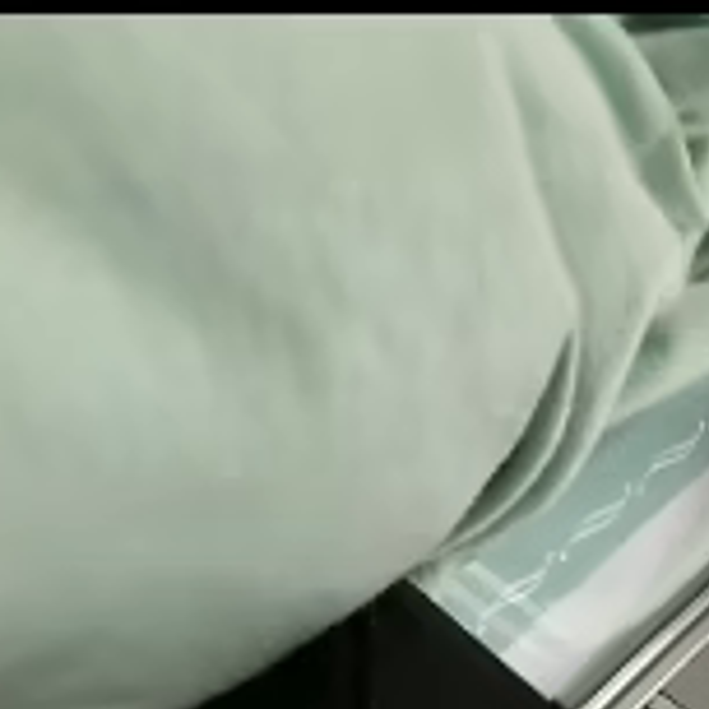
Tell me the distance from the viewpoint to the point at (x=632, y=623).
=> 370 mm
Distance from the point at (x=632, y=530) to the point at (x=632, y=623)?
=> 43 mm
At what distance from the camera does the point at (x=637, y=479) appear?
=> 337 mm
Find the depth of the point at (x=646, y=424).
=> 328 mm
